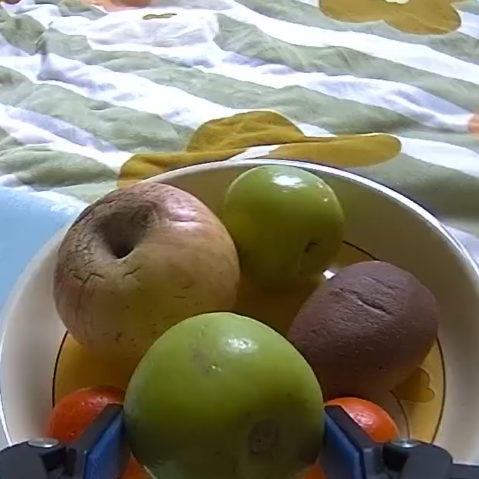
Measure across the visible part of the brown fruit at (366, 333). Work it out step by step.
Physical size ~ 4.8 cm
Edges: (320, 287), (410, 377)
Size in pixels = sqrt((410 - 320)**2 + (377 - 287)**2) = 127 px
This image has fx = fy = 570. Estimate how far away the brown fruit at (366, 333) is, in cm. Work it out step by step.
Distance = focal length * physical size / size in pixels = 570 * 4.8 / 127 = 21.5 cm
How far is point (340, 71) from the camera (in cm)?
76.9
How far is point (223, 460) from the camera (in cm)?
11.7
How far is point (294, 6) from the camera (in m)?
0.90
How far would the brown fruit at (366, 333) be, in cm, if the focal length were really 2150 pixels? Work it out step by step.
Distance = focal length * physical size / size in pixels = 2150 * 4.8 / 127 = 81.3 cm
